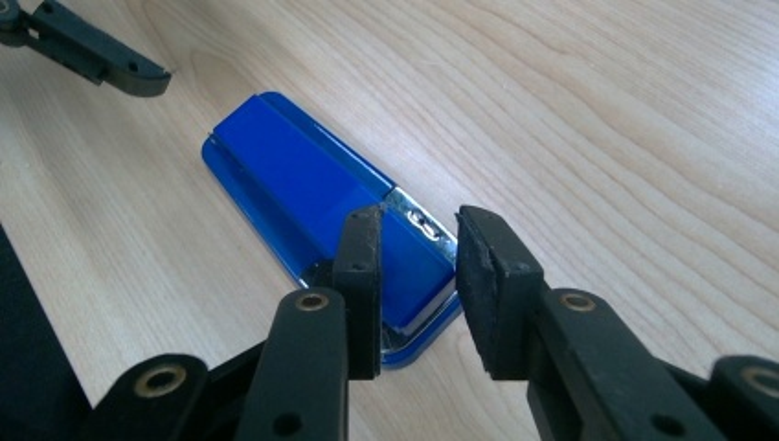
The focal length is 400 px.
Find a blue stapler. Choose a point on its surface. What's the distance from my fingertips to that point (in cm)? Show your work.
Where the fingertips would meet: at (420, 243), depth ≈ 11.2 cm
Blue stapler: at (296, 179), depth ≈ 16.3 cm
Ahead = object depth − fingertip depth = 16.3 − 11.2 = 5.1 cm
Right of the fingertips ≈ -4.6 cm
Down from the fingertips ≈ -2.3 cm
Straight-line distance = √(ahead² + right² + down²) = √(5.1² + (-4.6)² + (-2.3)²) = 7.2 cm
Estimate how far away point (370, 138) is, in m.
0.19
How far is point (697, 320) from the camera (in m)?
0.14
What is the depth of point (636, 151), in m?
0.17
